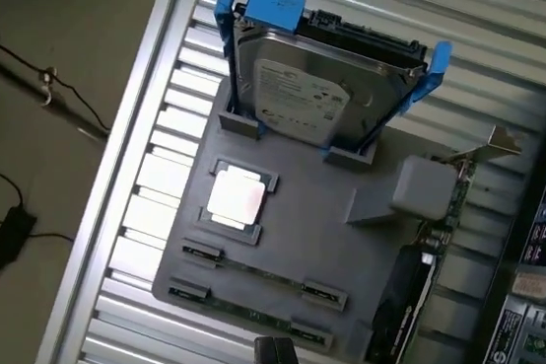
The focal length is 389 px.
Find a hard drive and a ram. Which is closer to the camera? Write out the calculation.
Hard drive: pixel (308, 81), depth: about 22.7 cm
Ram: pixel (262, 273), depth: about 33.8 cm
Depths: 22.7 < 33.8
Answer: hard drive
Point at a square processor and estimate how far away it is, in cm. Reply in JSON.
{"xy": [235, 195], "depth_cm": 32.8}
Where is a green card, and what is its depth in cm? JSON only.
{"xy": [412, 295], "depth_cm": 26.4}
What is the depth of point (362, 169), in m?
0.324
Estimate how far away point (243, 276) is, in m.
0.341
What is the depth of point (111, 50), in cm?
122.8
